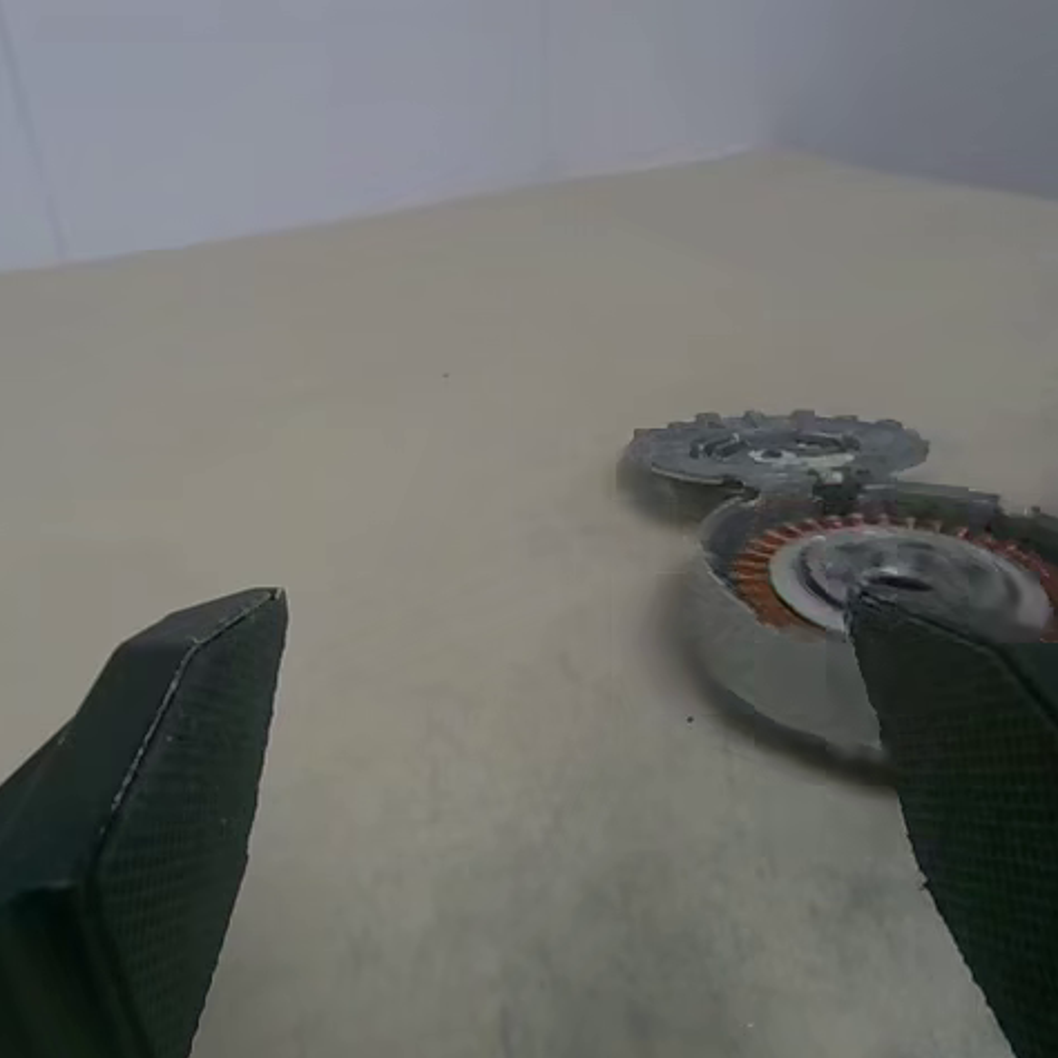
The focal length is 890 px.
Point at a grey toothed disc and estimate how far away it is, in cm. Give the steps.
Location: (753, 447)
Edge pixels: (628, 449), (927, 449)
Size in the image = 927 - 628 = 299 px
True size ≈ 9.2 cm
Depth = focal length * true size / size in the image = 890 * 9.2 / 299 = 27.4 cm
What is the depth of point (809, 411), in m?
0.30
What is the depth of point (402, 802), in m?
0.18
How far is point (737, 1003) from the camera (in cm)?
13.9
